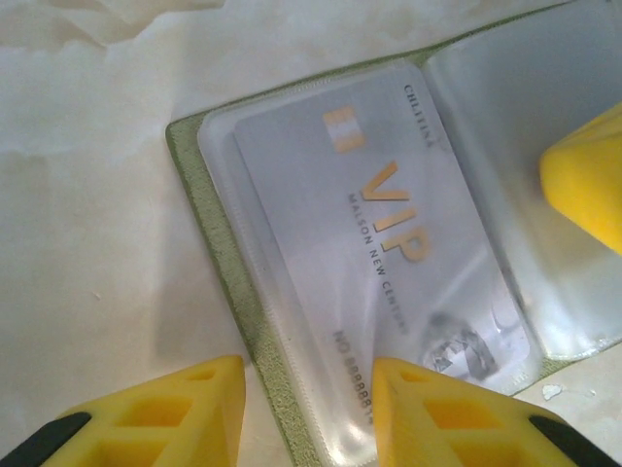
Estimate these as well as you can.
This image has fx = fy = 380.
quick q: the card holder at (231, 272) under 18 cm from the cam? Return a boolean. True
distance camera point (416, 377)
Round it. Roughly 8 cm.
Camera distance of point (361, 406)? Round it. The camera is 10 cm from point (361, 406).
Determine whether point (284, 119) is positioned at a distance of less than 20 cm from the camera. Return a boolean. True
Check whether the distance from the camera to point (79, 263) exceeds 4 cm. Return a boolean. True
Calculate the distance from point (284, 119) to the card holder at (231, 272). Round it. Best guess: 4 cm.
Where along the depth axis is point (561, 311), counting from the camera? Round it. Close to 11 cm.
How much distance separates the camera from point (183, 274)? Round it. It's 10 cm away.
